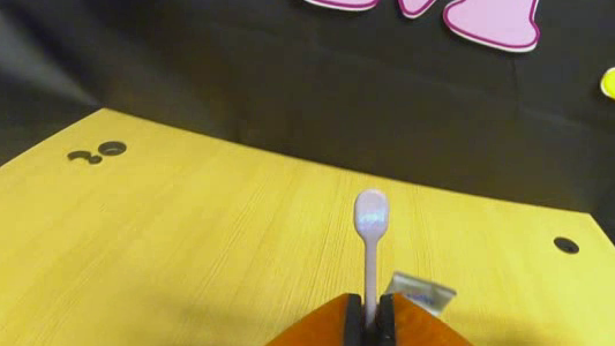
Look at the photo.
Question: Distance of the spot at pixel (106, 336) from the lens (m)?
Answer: ~0.301m.

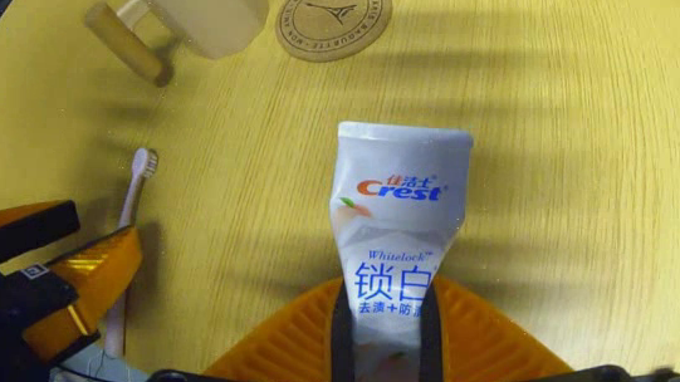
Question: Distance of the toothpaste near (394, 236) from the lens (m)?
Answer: ~0.138m.

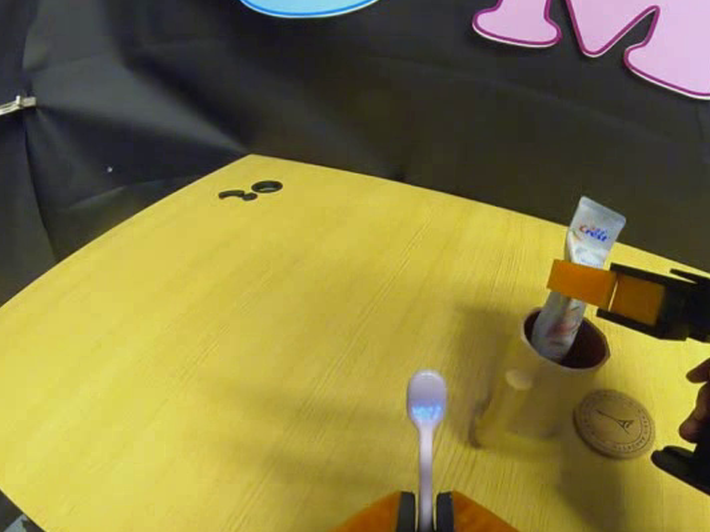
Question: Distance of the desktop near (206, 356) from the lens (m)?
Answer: ~0.384m.

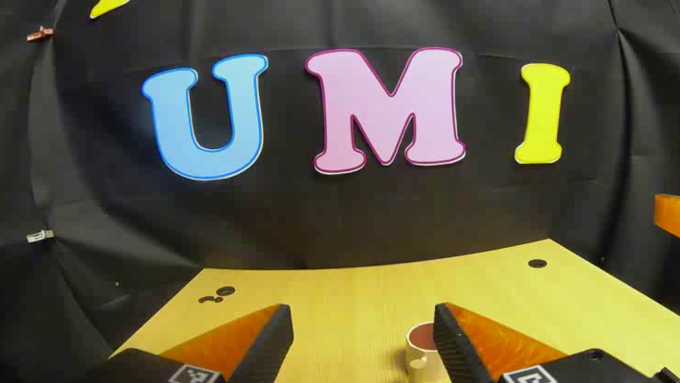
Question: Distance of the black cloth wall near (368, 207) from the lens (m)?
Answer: ~0.716m.

